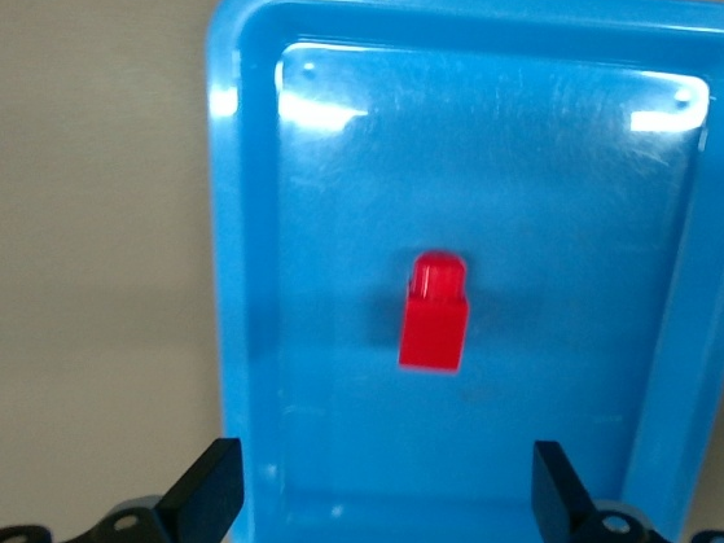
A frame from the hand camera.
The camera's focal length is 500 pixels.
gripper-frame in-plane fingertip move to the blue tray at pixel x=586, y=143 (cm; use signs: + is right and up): 9.5, 12.4
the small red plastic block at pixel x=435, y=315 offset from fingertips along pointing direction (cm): 8.5
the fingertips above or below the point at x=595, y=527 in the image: above
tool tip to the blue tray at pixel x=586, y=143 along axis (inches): 4.0
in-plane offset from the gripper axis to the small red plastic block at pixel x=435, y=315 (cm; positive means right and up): 1.9, 3.8
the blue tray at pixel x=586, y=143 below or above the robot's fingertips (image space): above
